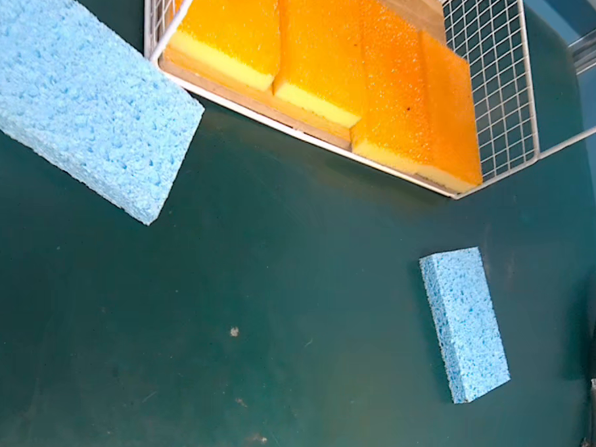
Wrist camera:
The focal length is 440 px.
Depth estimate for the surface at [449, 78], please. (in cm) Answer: 40.9
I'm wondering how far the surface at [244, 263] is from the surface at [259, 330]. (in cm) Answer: 4.0
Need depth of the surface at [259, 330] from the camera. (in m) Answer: 0.261
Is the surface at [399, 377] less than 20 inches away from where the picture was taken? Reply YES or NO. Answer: YES
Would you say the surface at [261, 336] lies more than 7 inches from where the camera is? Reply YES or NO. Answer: YES
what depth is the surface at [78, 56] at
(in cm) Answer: 22.7
